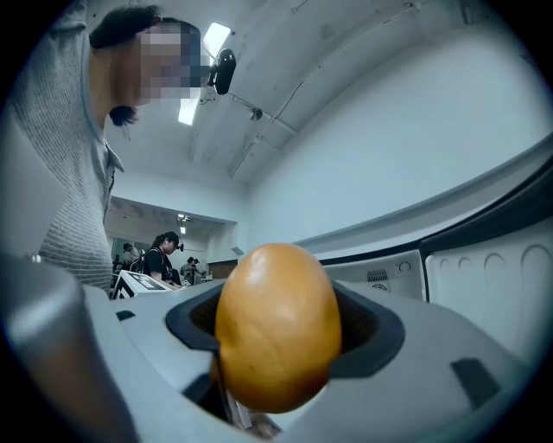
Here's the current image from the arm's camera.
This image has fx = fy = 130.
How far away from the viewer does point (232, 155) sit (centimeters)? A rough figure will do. 254
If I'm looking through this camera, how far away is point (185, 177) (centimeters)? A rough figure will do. 224
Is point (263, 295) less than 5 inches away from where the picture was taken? yes
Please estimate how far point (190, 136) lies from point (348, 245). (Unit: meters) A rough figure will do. 3.13
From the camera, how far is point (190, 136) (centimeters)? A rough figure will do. 202
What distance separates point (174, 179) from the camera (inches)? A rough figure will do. 82
